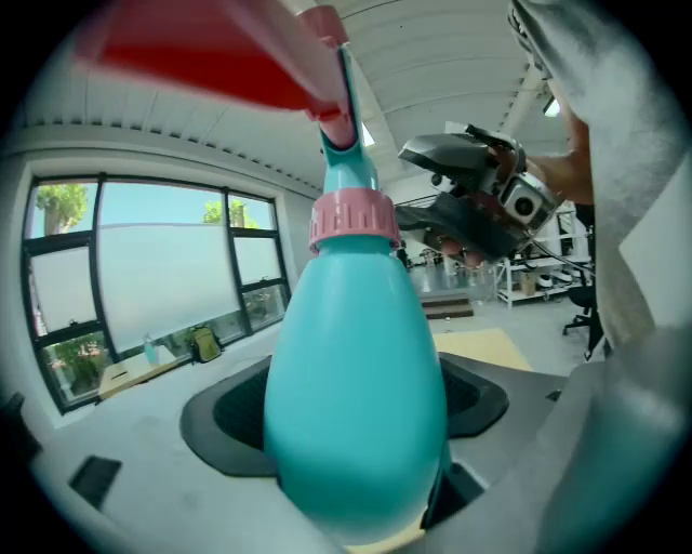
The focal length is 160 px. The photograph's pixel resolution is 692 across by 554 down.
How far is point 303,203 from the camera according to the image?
309.9 cm

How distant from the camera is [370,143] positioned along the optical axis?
1.655 m

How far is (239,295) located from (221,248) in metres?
0.715

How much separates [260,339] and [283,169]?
8.809ft

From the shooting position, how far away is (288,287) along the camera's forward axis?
286.2 cm

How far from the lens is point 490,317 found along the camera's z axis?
6.616ft

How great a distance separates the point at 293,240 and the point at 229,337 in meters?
1.802

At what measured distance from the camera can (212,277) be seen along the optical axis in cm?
176.1

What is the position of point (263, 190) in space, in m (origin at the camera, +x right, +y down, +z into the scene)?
(-1.459, -1.435, 2.369)

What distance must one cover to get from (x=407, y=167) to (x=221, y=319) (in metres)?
3.929

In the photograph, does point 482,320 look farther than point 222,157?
Yes

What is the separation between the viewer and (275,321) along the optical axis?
2552 mm

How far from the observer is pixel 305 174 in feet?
8.886

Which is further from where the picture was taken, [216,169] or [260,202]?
[260,202]

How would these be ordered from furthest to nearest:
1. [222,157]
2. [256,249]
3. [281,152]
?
[256,249] → [281,152] → [222,157]

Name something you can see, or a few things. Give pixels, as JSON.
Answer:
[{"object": "bottle", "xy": [358, 400]}]

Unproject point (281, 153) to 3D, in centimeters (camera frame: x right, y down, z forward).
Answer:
(-100.3, -180.2, 194.9)

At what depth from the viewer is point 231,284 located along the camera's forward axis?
79.04 inches
